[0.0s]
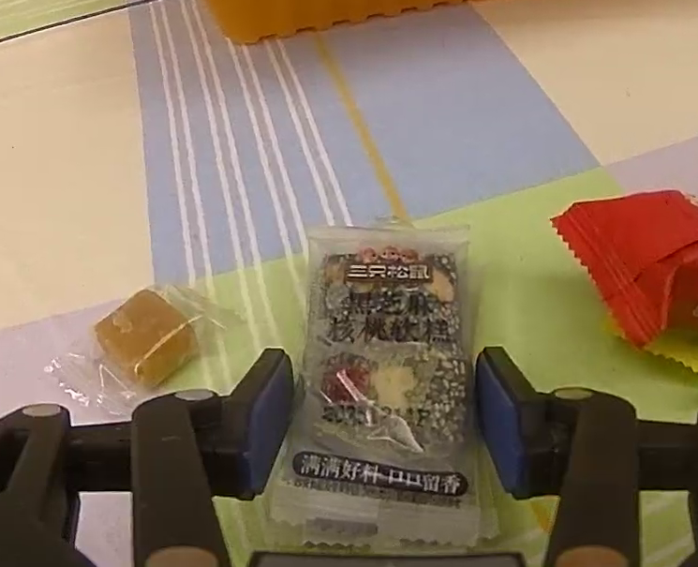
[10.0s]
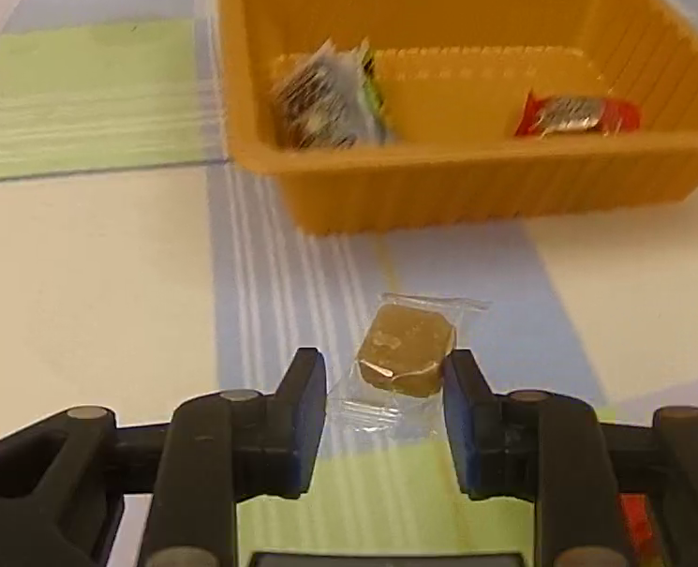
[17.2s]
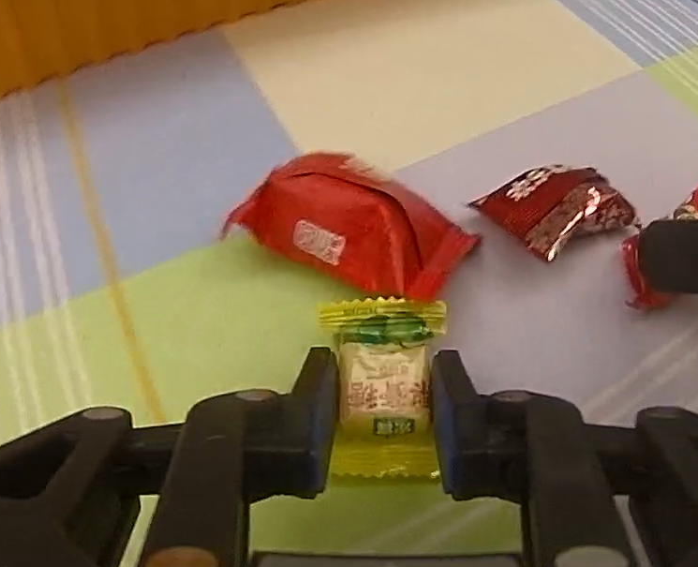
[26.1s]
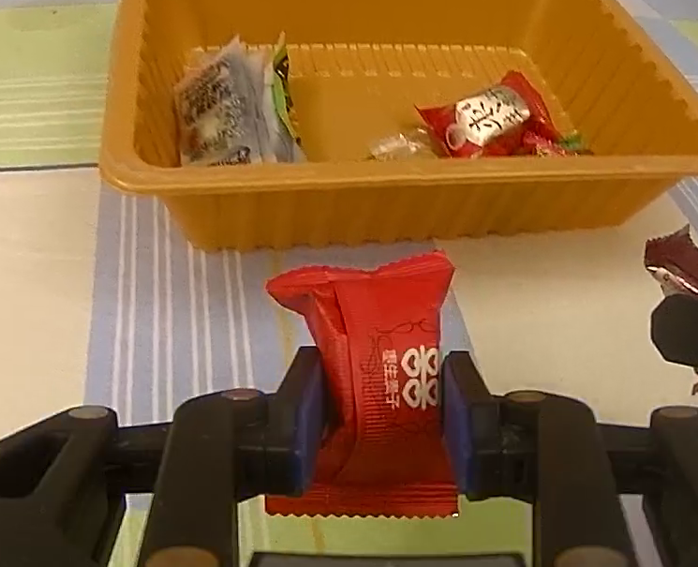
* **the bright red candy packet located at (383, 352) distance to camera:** 15 cm
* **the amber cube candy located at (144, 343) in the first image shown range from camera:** 17 cm
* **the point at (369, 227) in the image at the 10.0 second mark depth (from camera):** 32 cm
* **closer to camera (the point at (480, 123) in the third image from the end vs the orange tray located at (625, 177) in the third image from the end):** The orange tray located at (625, 177) in the third image from the end
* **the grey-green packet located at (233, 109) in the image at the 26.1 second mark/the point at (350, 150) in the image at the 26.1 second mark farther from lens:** The point at (350, 150) in the image at the 26.1 second mark
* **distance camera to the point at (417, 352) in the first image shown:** 15 cm
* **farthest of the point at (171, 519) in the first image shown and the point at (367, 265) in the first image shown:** The point at (367, 265) in the first image shown
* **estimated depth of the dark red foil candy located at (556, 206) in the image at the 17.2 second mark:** 20 cm
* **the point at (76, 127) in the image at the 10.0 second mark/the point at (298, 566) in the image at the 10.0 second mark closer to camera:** The point at (298, 566) in the image at the 10.0 second mark
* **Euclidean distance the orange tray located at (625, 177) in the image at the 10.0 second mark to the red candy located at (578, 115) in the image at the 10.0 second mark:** 5 cm
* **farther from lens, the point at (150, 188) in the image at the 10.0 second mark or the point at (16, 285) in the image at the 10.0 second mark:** The point at (150, 188) in the image at the 10.0 second mark
